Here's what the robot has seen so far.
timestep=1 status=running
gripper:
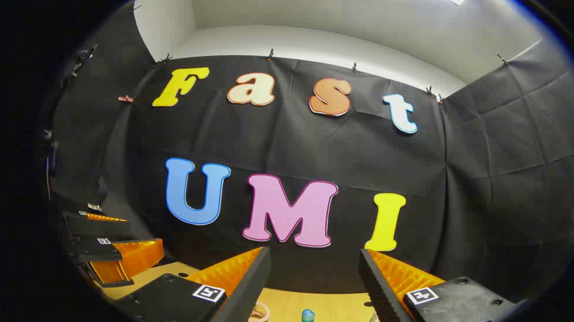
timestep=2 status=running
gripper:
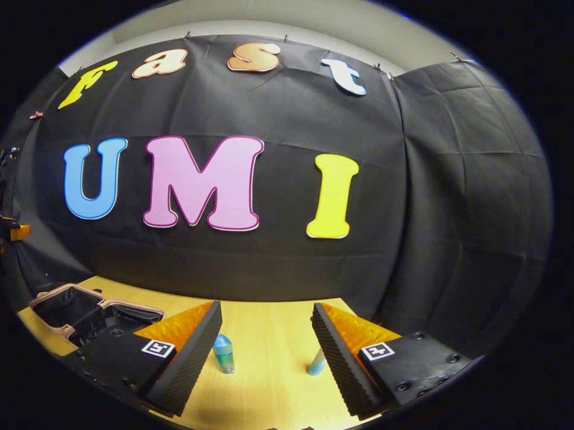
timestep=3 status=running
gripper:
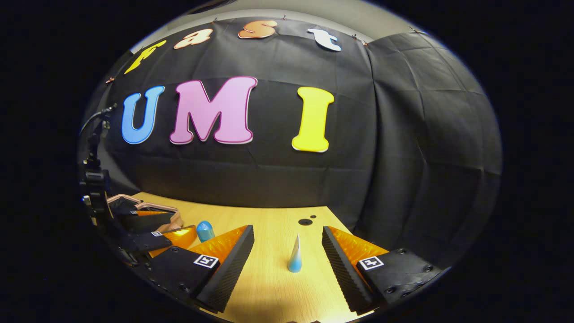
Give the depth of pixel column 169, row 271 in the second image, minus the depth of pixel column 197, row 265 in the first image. -16.0 cm
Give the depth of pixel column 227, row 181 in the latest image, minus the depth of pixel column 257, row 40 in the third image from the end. -125.1 cm
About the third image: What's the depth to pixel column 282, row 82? about 49.0 cm
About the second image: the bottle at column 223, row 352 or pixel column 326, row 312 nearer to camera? pixel column 326, row 312
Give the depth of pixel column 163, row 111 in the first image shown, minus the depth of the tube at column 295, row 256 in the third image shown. 51.0 cm
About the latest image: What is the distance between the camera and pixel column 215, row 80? about 42.5 cm
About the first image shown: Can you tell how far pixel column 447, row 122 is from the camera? about 84.6 cm
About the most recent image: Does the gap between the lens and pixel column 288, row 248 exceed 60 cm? no
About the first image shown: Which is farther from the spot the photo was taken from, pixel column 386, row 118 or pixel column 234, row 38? pixel column 234, row 38
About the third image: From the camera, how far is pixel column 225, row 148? about 51.2 cm
